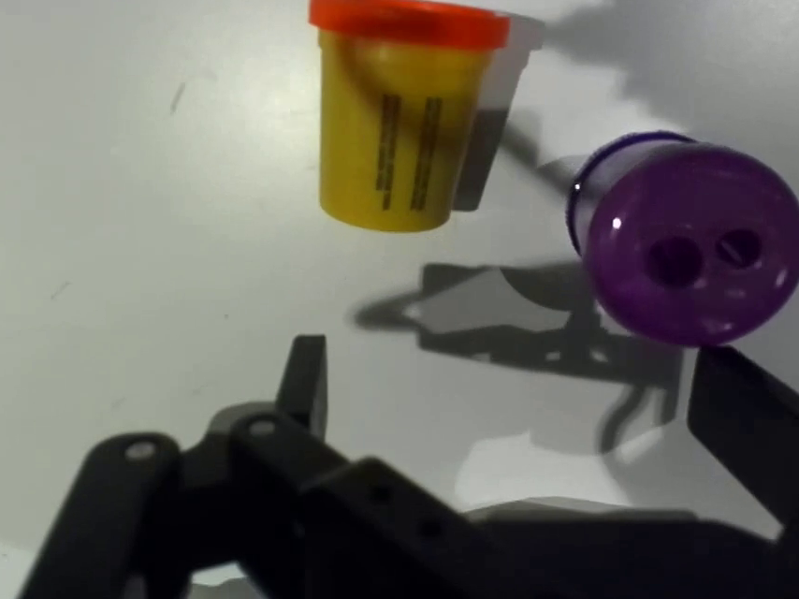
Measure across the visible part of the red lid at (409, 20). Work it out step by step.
True size ≈ 4.9 cm
Endpoints: (310, 9), (508, 32)
Apparent size = √((508 − 310)² + (32 − 9)²) = 199 px
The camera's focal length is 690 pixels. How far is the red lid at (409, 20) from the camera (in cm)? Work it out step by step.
Distance = focal length × true size ÷ apparent size = 690 × 4.9 ÷ 199 = 17.0 cm
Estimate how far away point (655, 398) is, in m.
0.221
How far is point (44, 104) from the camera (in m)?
0.229
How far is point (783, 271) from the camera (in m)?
0.150
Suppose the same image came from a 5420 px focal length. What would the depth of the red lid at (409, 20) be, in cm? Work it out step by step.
Distance = focal length × true size ÷ apparent size = 5420 × 4.9 ÷ 199 = 133.5 cm
